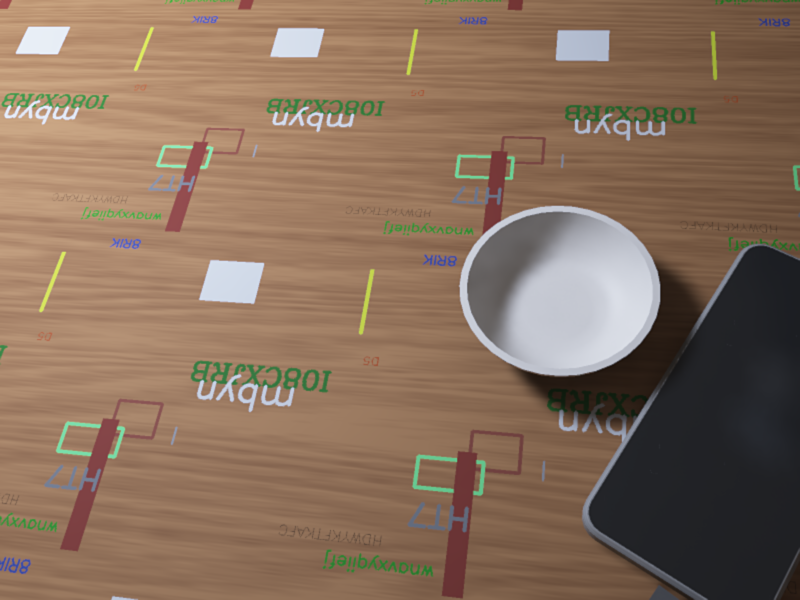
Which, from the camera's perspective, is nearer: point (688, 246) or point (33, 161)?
point (688, 246)

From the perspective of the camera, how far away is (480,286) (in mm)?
371

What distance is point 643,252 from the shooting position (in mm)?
358

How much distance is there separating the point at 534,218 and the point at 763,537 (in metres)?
0.156

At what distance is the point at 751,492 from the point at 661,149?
172 mm

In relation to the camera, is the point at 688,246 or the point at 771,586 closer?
the point at 771,586

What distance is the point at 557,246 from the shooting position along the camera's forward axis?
15.03 inches

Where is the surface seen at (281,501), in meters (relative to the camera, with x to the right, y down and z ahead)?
(-0.048, 0.082, 0.347)

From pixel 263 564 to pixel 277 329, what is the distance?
104 millimetres

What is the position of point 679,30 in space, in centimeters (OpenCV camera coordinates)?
(14.7, -14.1, 44.9)

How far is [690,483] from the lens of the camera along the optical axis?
322 mm

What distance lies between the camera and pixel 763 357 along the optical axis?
0.344m

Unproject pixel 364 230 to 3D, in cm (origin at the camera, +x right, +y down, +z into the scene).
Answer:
(-1.7, -3.3, 40.9)

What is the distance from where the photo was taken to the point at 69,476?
36.4 centimetres

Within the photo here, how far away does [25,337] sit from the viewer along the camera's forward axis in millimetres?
402

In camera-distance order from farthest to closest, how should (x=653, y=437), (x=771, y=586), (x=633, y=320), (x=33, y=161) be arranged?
(x=33, y=161) → (x=633, y=320) → (x=653, y=437) → (x=771, y=586)

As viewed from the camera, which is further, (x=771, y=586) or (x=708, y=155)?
(x=708, y=155)

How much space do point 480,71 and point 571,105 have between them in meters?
0.053

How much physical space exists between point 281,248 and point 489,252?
0.336ft

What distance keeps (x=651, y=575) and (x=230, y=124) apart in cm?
30.1

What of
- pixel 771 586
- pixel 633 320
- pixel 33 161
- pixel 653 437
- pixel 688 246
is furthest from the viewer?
pixel 33 161

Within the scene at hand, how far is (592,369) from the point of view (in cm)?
33.5

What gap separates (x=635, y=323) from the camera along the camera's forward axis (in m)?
0.352
